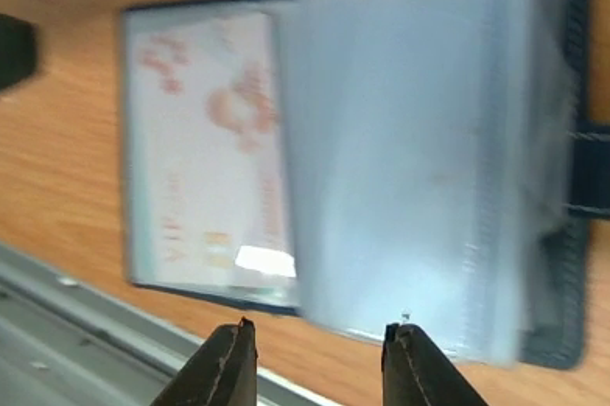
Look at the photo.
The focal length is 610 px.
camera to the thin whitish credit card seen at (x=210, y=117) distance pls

20.0 cm

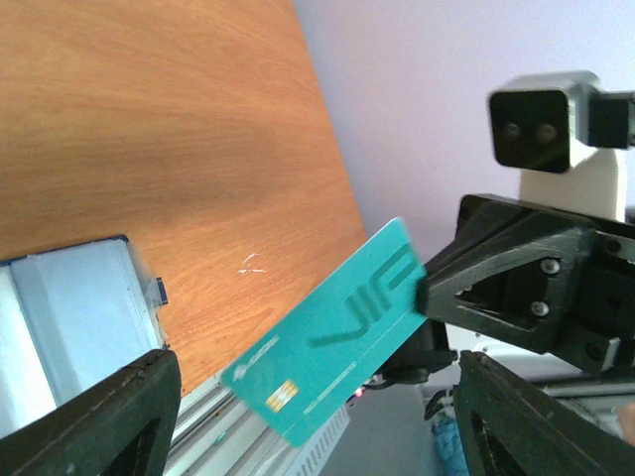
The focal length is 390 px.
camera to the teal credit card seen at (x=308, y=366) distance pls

14.2 cm

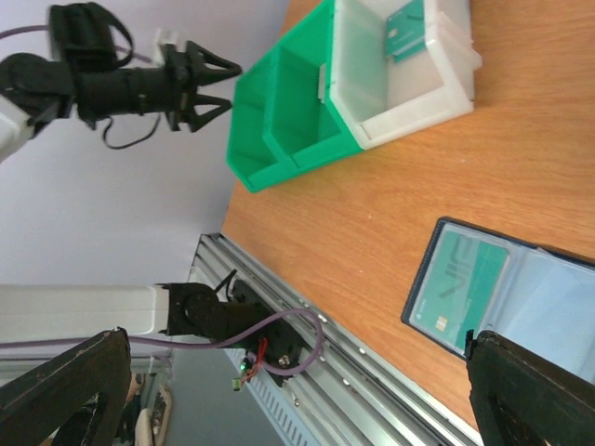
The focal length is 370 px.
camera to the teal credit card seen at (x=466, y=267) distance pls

29.5 cm

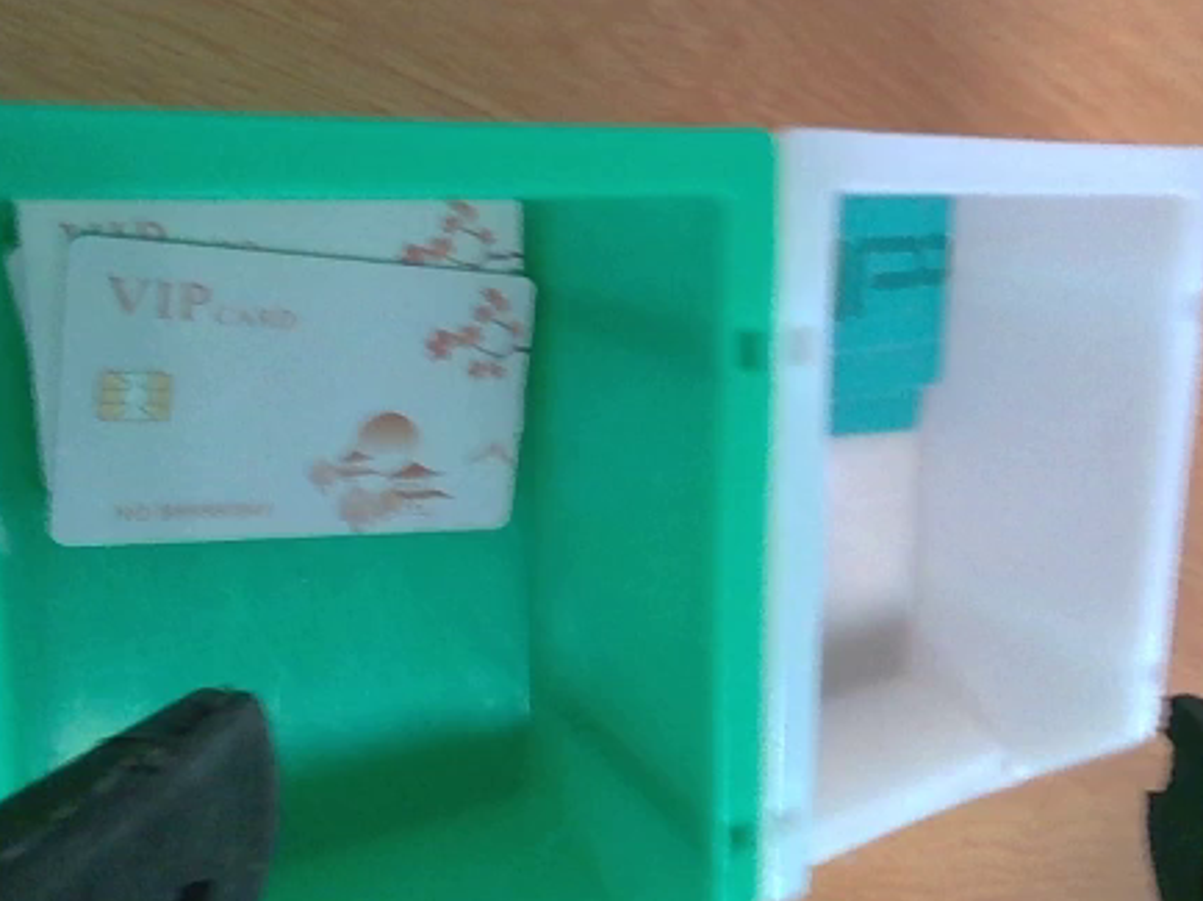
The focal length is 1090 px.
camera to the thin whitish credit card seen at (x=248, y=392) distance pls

20.0 cm

